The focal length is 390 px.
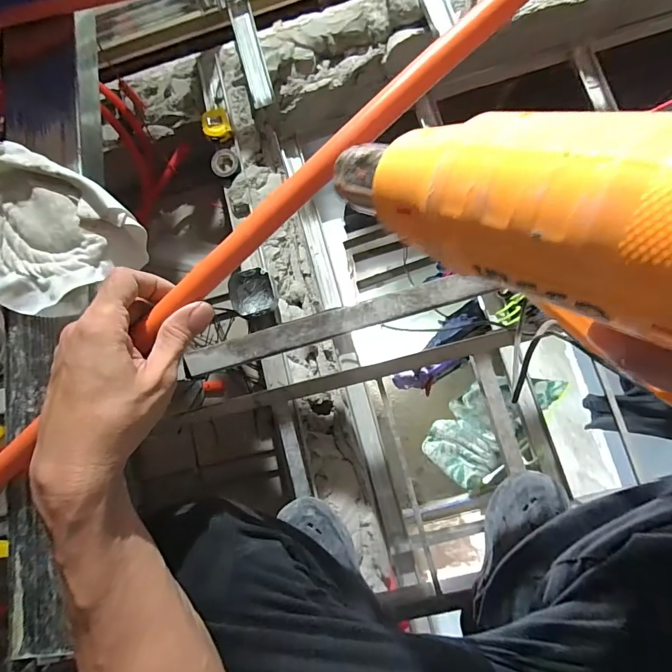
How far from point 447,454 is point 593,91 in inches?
46.39

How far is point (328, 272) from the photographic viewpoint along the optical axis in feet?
3.368

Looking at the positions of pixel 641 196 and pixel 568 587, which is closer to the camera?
pixel 641 196

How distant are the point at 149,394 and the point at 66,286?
154 millimetres

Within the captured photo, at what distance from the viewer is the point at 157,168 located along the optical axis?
985 millimetres

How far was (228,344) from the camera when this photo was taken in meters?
0.350

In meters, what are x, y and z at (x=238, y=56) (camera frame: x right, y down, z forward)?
(-0.234, -0.670, 0.904)

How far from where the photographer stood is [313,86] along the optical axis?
36.60 inches

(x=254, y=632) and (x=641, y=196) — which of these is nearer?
(x=641, y=196)

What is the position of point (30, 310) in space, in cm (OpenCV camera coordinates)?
(-26.2, -2.2, 32.3)

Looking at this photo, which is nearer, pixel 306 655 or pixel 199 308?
pixel 199 308

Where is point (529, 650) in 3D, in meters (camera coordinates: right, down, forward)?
(0.178, 0.290, 0.378)

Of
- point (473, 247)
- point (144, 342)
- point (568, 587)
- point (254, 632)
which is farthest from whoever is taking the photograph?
point (568, 587)

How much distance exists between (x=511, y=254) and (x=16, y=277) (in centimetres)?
38.0

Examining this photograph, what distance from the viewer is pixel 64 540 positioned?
217 mm

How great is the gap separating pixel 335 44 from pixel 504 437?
3.132 feet

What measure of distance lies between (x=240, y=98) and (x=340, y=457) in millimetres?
860

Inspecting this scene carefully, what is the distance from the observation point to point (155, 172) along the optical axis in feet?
3.277

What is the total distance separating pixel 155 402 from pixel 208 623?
17.2cm

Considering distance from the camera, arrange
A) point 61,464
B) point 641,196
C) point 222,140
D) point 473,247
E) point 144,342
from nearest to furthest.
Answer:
point 641,196
point 473,247
point 61,464
point 144,342
point 222,140

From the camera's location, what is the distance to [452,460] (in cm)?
134.7

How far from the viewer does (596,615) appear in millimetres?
340

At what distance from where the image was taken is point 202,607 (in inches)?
11.27
